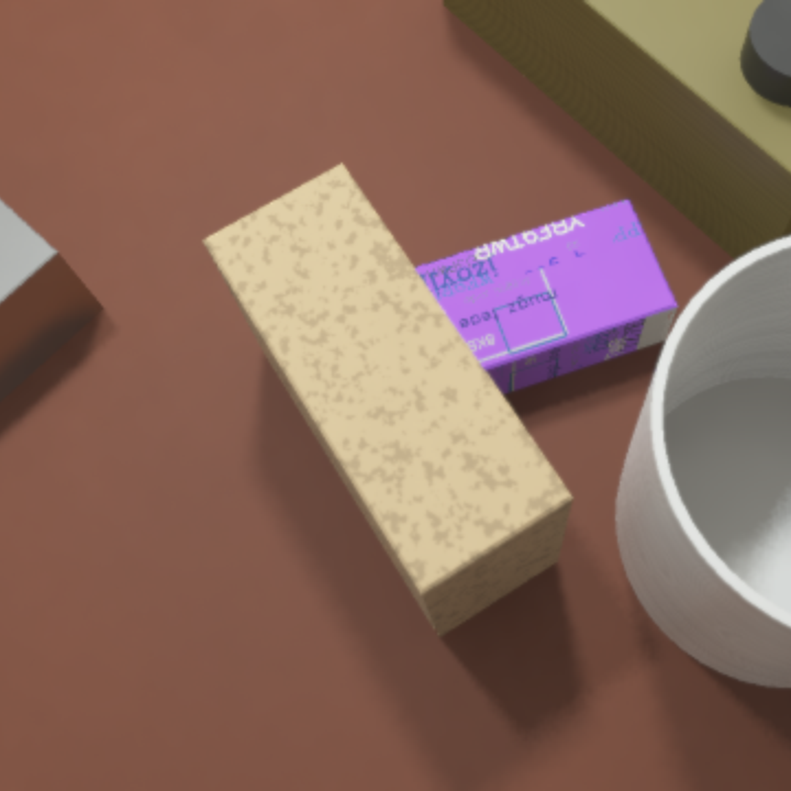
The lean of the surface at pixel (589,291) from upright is 90°.
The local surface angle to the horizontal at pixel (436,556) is 0°.
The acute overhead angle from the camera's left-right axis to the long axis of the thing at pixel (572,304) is 18°.
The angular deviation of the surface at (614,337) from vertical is 1°.
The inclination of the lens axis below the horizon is 69°.
